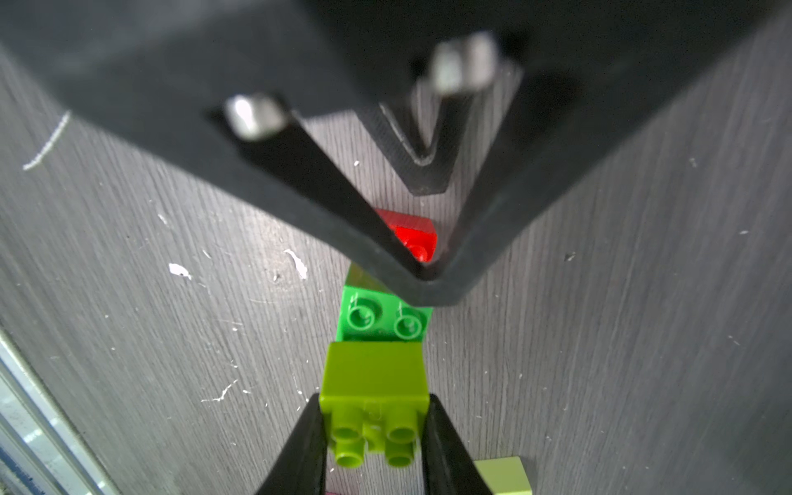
### Could a parallel gripper set to 0.6 in close around the green lego brick at pixel (375, 389)? Answer yes or no.
No.

### Report the depth value at the pale yellow-green square brick at pixel (501, 471). Give it in inches.
I'd say 6.9 in.

### Report the depth value at the green lego brick at pixel (375, 389). Give it in inches.
Looks like 3.2 in.

